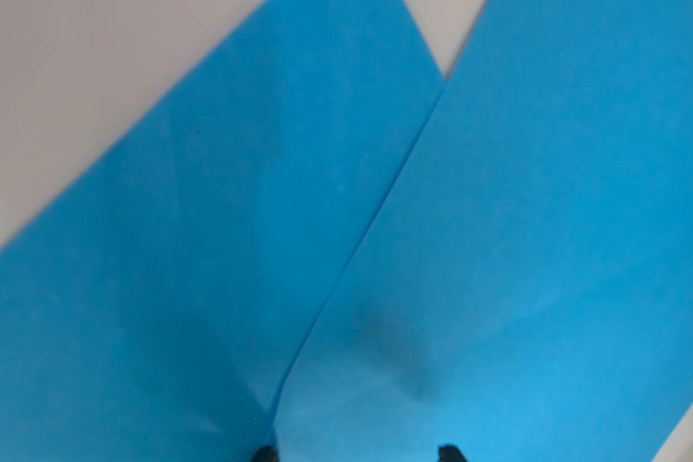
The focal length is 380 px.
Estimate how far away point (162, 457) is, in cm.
8.4
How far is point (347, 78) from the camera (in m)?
0.07
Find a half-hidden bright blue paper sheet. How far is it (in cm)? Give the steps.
Location: (37, 450)
Endpoints: (44, 211), (262, 442)
Span in the image = √((262 − 44)² + (442 − 211)²) = 318 px
True span ≈ 6.3 cm
Distance from the camera = focal length × true span / span in the image = 380 × 6.3 / 318 = 7.5 cm
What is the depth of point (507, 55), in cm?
8.4
